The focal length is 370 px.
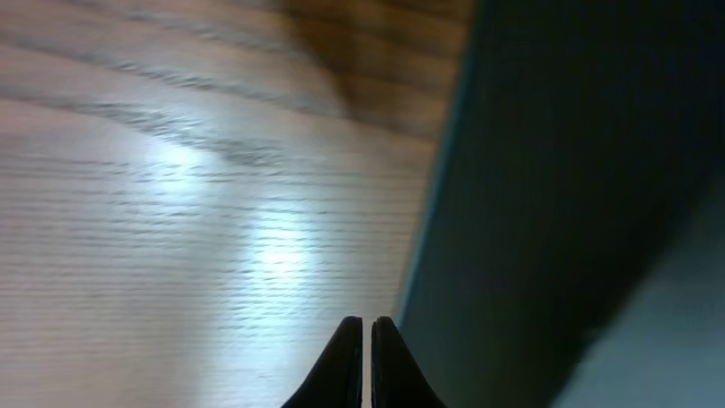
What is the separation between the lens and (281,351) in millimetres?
175

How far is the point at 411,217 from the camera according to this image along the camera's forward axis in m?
0.14

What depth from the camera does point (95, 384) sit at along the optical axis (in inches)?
6.54

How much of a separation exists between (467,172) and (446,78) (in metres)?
0.04

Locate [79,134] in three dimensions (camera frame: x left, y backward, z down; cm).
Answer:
(8.5, -10.8, -2.1)

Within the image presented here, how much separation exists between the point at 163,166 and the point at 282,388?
5.19 inches

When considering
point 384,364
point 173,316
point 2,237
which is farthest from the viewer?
point 173,316

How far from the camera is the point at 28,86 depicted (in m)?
0.10

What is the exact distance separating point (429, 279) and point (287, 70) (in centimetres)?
10.5

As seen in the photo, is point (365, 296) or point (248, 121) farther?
point (365, 296)

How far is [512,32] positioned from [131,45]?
0.11 m

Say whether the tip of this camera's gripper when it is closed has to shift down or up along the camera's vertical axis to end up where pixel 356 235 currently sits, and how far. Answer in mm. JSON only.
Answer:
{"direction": "up", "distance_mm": 22}

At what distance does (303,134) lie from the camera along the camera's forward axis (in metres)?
0.12

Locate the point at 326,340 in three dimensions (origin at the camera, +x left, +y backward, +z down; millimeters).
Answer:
(18, -176, 65)

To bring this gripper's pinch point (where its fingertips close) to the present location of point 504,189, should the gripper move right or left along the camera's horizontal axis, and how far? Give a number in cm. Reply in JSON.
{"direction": "right", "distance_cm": 5.6}

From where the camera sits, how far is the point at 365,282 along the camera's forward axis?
0.16 metres

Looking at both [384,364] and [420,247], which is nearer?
[384,364]

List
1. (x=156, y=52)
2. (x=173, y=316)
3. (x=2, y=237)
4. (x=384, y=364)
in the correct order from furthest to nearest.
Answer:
(x=173, y=316)
(x=2, y=237)
(x=156, y=52)
(x=384, y=364)

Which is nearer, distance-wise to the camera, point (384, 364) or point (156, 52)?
point (384, 364)

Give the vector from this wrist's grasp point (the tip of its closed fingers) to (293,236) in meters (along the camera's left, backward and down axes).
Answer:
(0.026, -0.045, -0.022)

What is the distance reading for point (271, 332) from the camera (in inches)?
6.56

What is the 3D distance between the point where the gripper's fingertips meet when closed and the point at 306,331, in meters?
0.08

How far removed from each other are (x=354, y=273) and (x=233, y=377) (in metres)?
0.09

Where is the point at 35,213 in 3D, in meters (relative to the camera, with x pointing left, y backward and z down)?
(0.108, -0.119, 0.003)

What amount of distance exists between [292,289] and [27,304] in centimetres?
9.8

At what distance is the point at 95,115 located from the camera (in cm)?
10.6

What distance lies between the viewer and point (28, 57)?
0.10 metres
